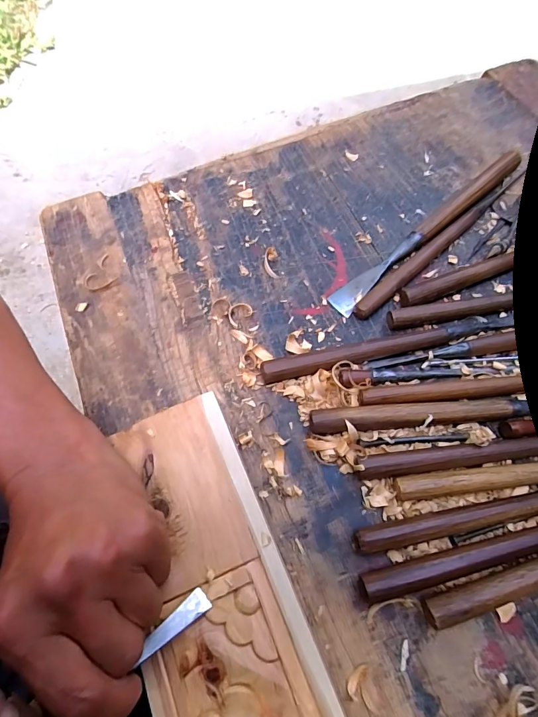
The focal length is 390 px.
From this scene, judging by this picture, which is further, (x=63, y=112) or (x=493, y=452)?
(x=63, y=112)

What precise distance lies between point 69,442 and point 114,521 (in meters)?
0.07

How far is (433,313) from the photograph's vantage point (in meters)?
0.33

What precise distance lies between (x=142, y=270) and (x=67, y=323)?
0.269 feet

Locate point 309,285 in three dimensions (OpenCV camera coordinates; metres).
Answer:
(0.038, -0.067, 0.356)

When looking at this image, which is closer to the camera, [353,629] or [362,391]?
[353,629]

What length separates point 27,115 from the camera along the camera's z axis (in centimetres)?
114.2

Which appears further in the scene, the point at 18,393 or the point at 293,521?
the point at 293,521

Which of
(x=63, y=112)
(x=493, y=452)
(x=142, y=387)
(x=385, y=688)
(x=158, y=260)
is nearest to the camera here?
(x=385, y=688)

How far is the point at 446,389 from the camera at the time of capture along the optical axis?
11.90 inches

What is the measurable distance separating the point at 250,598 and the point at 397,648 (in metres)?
0.10

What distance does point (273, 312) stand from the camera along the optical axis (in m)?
0.35

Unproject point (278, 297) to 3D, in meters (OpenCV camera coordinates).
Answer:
(0.009, -0.055, 0.351)

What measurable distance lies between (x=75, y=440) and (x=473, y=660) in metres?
0.28

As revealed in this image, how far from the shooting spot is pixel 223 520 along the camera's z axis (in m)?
0.25

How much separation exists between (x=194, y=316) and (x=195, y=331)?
0.02 meters

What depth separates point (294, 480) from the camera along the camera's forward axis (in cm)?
28.6

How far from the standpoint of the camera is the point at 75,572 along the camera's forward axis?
0.570 feet

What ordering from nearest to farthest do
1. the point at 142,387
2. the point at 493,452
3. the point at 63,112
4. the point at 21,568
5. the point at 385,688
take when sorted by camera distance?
the point at 21,568, the point at 385,688, the point at 493,452, the point at 142,387, the point at 63,112

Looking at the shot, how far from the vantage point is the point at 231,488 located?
0.26 metres

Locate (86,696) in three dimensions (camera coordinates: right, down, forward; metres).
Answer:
(-0.080, 0.148, 0.169)

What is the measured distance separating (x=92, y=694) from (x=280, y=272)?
0.31 metres

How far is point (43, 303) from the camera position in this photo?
2.926 ft
